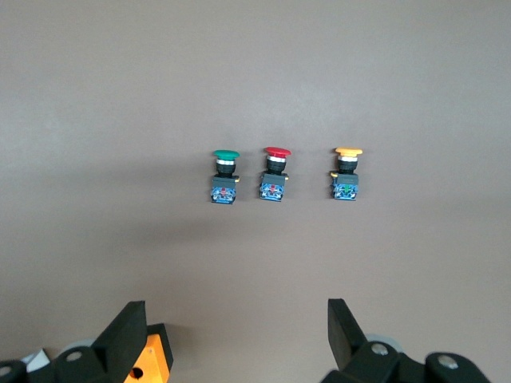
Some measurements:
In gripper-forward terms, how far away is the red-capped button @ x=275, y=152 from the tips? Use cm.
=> The red-capped button @ x=275, y=152: 29.4 centimetres.
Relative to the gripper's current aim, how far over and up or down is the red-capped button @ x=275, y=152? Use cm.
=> Move the gripper 4.0 centimetres right and 8.5 centimetres up.
